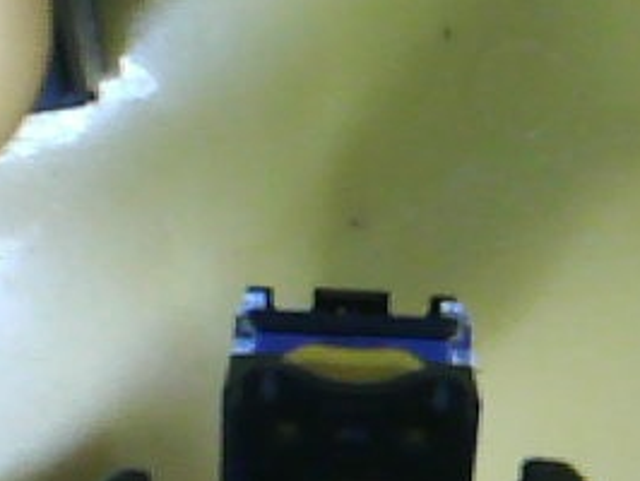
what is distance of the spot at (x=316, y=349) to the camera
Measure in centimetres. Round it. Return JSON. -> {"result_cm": 13}
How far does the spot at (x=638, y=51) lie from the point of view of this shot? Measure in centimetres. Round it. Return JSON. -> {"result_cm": 19}
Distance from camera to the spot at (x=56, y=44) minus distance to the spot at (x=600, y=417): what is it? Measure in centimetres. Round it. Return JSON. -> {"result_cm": -4}
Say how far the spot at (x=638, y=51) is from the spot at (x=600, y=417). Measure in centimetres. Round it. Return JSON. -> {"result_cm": 6}
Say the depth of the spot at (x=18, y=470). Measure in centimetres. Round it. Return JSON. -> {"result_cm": 20}
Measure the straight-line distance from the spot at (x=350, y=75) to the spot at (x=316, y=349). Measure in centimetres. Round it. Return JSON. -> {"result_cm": 7}
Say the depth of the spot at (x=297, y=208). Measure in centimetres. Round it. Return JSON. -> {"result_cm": 19}
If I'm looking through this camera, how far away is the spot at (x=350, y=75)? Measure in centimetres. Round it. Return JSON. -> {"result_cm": 19}
